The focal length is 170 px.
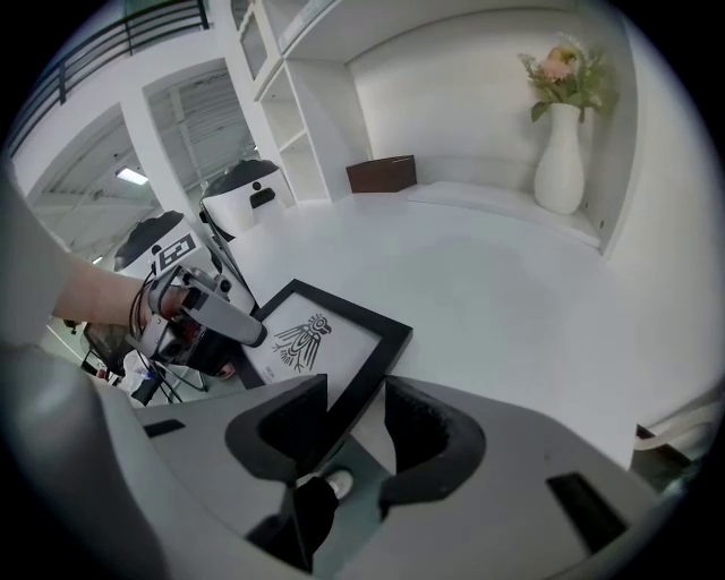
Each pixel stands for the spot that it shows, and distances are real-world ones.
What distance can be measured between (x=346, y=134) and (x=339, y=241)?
1.611 ft

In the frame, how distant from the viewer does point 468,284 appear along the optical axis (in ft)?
0.539

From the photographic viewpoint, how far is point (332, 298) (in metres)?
0.159

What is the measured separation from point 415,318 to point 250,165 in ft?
3.935

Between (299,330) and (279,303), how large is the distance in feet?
0.147

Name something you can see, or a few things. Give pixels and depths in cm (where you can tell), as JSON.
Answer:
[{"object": "white vase", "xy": [563, 160]}, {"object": "brown box", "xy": [382, 173], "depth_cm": 45.7}]

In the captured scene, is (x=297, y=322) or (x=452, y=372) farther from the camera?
(x=297, y=322)

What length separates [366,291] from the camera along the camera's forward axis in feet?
0.641

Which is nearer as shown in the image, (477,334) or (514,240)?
(477,334)

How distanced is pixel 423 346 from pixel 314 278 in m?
0.171

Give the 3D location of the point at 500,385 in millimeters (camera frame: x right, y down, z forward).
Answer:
(102, 67, 94)

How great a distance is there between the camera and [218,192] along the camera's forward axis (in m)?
0.725

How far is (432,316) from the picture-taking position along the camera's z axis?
151 millimetres

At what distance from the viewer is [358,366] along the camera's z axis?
0.124m

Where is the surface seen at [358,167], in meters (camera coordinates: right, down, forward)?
(-0.001, -0.416, 0.496)

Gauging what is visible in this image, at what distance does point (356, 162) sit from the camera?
0.551 meters

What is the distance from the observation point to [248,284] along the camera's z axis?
276mm
